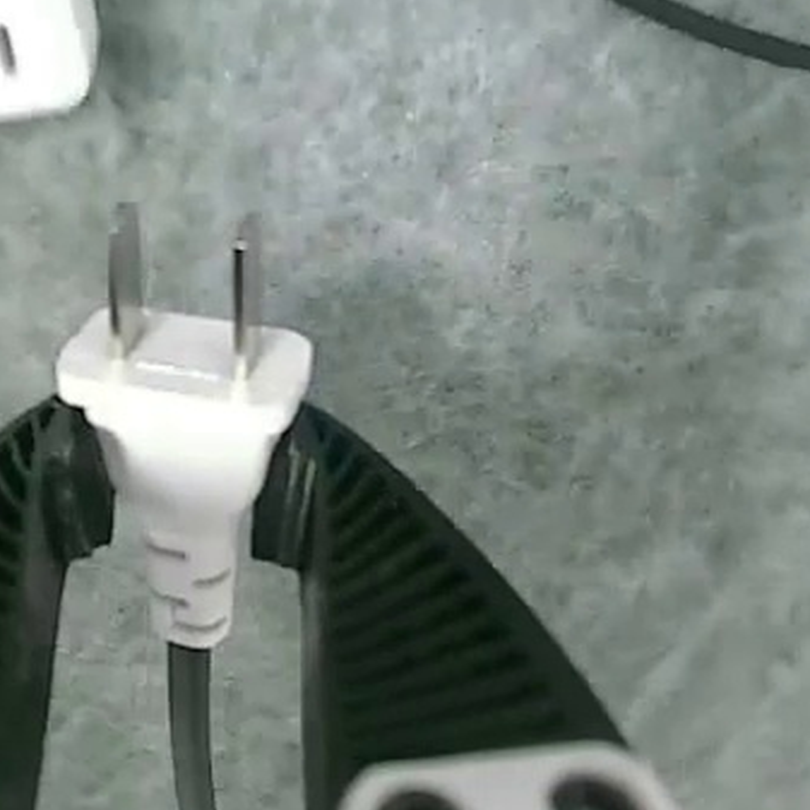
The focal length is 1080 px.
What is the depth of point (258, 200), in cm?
16.0
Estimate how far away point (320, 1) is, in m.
0.15
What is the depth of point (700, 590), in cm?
19.5
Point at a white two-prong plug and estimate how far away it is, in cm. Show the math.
Pixel: (188, 397)
Edge pixels: (59, 381), (272, 449)
Span in the image = √((272 − 59)² + (449 − 381)²) = 224 px
Actual span ≈ 2.5 cm
Depth = focal length × actual span / span in the image = 1080 × 2.5 / 224 = 12.1 cm
